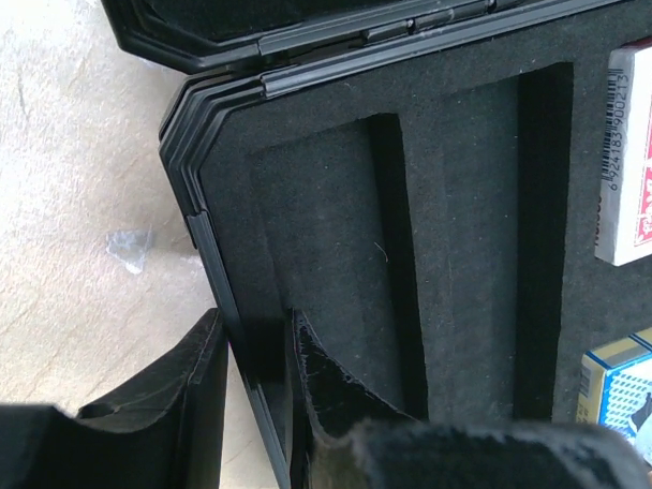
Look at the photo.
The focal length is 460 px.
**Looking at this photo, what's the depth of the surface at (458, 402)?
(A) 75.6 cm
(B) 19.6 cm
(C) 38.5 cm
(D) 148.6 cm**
B

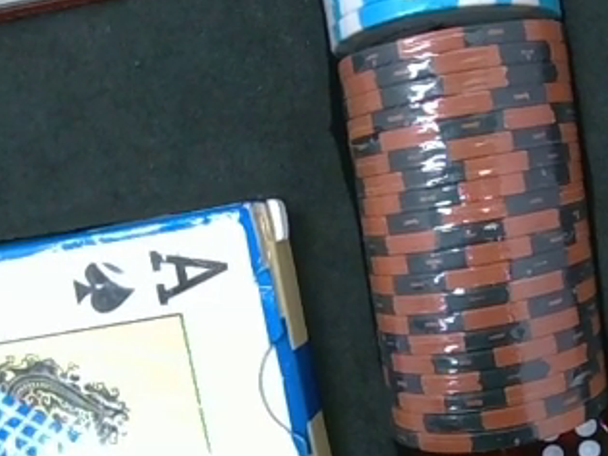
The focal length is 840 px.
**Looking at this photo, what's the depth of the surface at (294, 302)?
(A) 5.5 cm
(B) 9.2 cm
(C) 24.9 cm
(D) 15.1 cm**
D

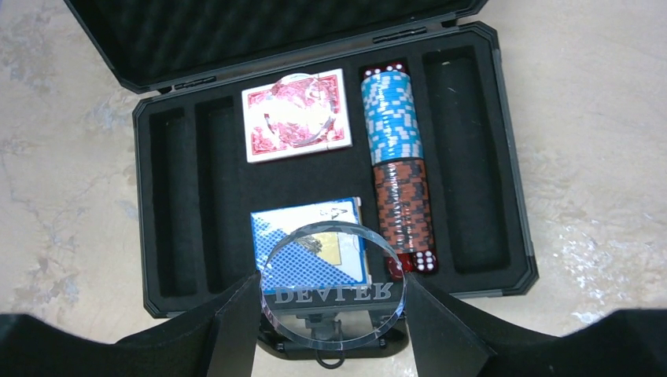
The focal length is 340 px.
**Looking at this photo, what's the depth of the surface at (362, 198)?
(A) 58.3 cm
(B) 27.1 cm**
B

